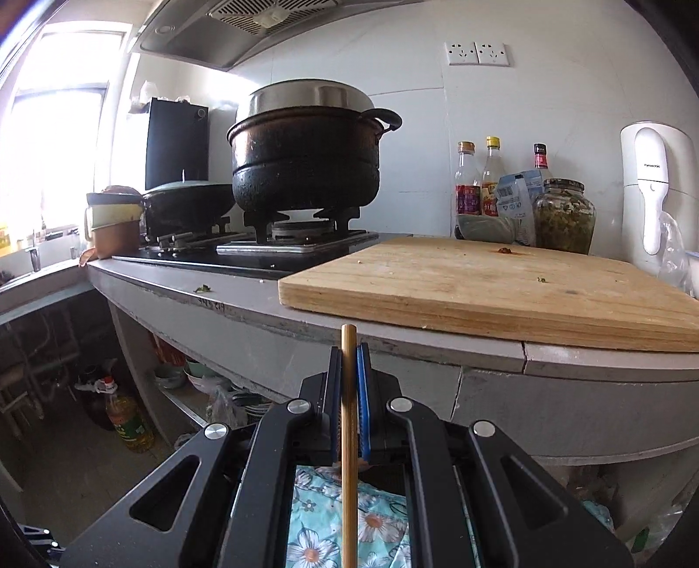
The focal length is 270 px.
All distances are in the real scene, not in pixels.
Q: How far do you reckon pixel (541, 135) is from pixel (489, 270)?
A: 55.9 cm
Q: How far do you reckon pixel (542, 401) is from pixel (530, 351)?
A: 3.1 cm
Q: How far do you reckon pixel (127, 360) is from pixel (443, 444)?
A: 109.1 cm
Q: Okay, pixel (541, 135) versus pixel (443, 444): which one's closer to the camera?
A: pixel (443, 444)
Q: Which is the far one, pixel (489, 270) or pixel (127, 360)?
A: pixel (127, 360)
Q: From where this photo was taken, how far away is pixel (542, 401)?
A: 10.4 cm
Q: What's the camera's distance to pixel (247, 209)?
A: 40.1 cm
Q: Need depth of pixel (530, 351) from the camera.
A: 11.0 cm
